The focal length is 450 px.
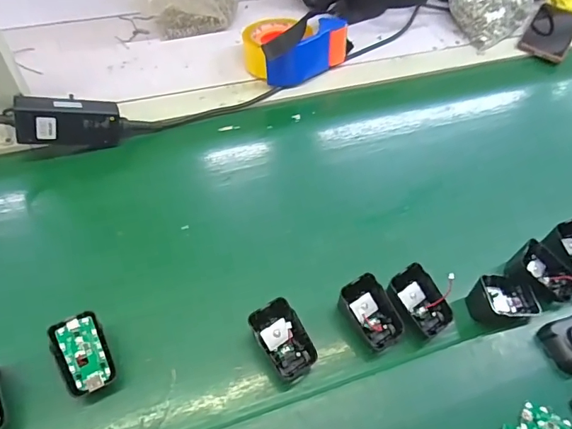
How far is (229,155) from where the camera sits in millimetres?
596

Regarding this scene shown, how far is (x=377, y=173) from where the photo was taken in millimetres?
603

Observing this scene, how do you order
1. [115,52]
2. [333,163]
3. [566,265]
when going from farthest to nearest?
[115,52], [333,163], [566,265]

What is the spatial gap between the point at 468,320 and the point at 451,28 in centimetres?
56.2

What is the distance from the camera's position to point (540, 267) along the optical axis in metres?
0.49

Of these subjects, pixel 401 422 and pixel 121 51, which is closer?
pixel 401 422

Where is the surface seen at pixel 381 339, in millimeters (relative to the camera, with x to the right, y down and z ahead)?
(95, 125, 446)

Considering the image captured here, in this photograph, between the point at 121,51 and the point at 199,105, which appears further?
the point at 121,51

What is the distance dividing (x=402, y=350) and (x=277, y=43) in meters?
0.42

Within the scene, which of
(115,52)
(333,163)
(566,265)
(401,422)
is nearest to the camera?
(401,422)

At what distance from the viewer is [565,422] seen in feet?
1.36

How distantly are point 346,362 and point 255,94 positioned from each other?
0.41 meters

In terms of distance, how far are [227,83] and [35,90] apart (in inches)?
10.70

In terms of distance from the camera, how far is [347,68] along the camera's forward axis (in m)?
0.72

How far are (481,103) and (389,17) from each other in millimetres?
270

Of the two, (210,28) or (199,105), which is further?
(210,28)

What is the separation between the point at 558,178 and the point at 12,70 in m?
1.10

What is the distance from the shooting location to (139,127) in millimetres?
598

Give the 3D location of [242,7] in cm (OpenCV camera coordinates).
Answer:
(-8.0, -38.3, 82.5)

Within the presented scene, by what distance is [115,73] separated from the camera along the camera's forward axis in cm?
67.7

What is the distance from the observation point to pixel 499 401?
1.373 ft

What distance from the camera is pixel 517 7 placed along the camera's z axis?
0.76m

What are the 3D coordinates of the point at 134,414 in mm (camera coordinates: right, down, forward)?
(-135, 179, 399)
